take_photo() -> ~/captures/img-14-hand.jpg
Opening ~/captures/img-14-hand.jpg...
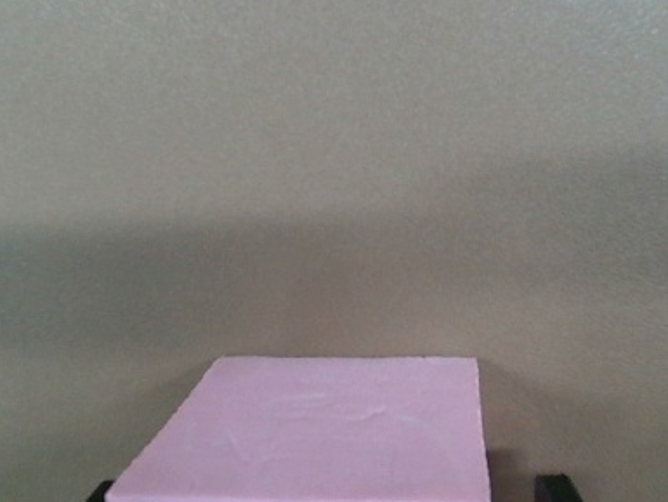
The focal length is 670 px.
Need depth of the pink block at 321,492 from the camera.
About 113 mm.
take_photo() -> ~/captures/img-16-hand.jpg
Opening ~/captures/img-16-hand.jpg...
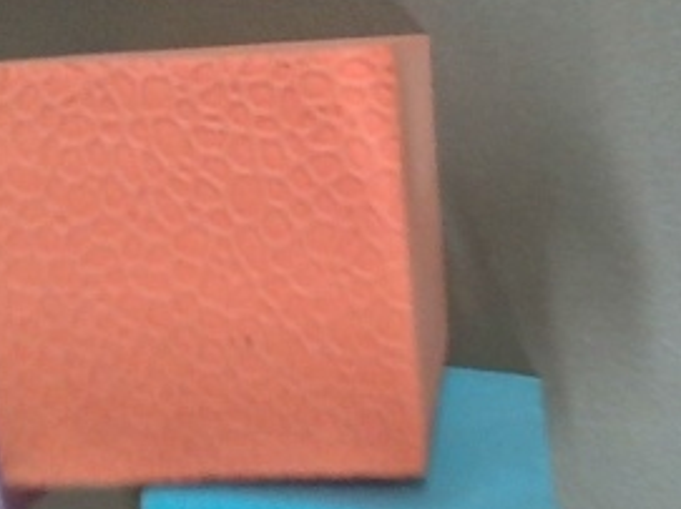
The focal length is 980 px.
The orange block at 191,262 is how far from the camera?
About 132 mm.
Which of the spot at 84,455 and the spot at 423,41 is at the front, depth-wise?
The spot at 84,455.
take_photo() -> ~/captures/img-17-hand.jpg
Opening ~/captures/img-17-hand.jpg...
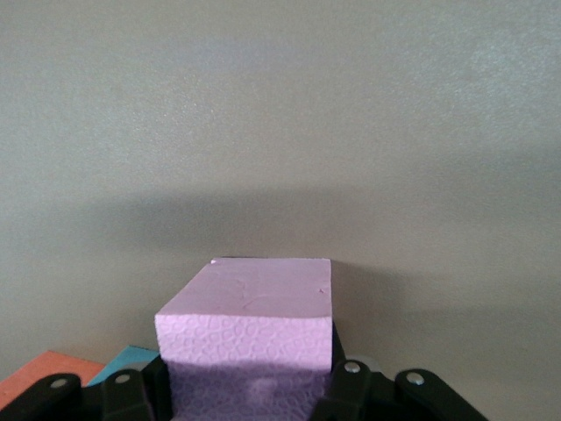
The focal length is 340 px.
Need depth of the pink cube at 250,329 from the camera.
About 110 mm.
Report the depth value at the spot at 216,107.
About 164 mm.
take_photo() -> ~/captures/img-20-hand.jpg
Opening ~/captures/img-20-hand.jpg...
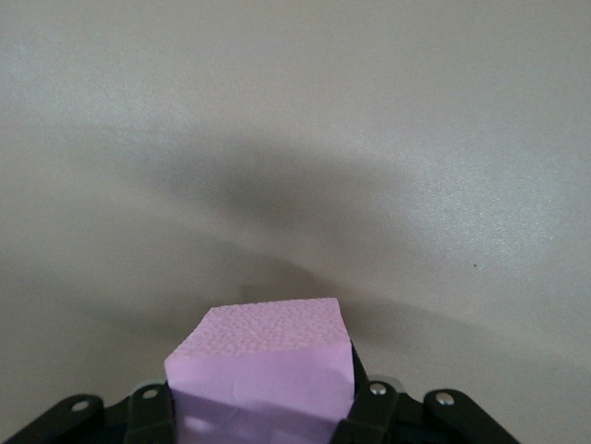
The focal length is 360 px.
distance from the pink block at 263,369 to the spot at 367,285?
About 105 mm.
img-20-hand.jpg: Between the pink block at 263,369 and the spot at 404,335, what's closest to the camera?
The pink block at 263,369.
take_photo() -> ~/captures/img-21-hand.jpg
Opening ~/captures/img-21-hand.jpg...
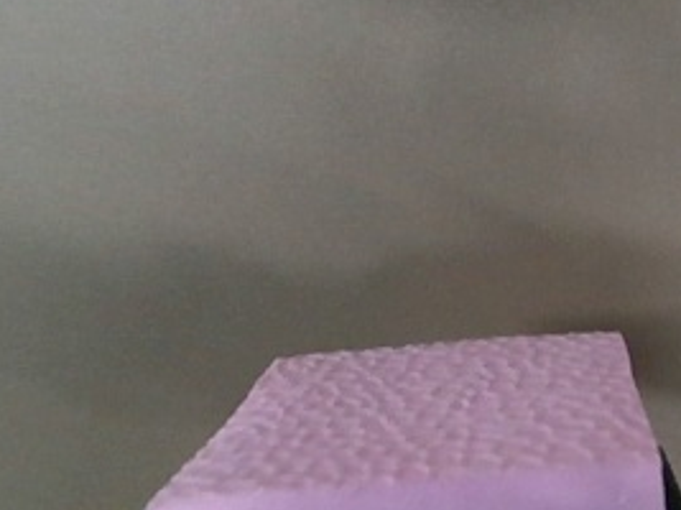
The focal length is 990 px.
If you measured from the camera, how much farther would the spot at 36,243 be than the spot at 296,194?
About 36 mm.
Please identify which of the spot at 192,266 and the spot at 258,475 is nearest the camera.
The spot at 258,475.
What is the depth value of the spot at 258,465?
About 128 mm.
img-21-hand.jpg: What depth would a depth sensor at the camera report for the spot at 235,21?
About 217 mm.
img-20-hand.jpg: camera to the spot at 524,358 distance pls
About 190 mm.
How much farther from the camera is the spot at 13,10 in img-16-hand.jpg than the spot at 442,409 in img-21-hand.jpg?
56 mm.
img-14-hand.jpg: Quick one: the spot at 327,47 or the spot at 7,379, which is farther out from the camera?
The spot at 7,379.
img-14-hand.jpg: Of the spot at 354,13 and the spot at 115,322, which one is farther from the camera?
The spot at 115,322.
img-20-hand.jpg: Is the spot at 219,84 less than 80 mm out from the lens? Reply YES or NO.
NO.
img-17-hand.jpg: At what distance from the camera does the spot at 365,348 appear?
About 173 mm.
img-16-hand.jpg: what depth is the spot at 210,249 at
About 131 mm.
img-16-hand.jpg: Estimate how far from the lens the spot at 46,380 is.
About 139 mm.
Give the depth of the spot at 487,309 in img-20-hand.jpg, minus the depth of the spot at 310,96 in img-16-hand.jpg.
67 mm.
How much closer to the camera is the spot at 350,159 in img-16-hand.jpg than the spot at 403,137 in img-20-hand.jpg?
67 mm.
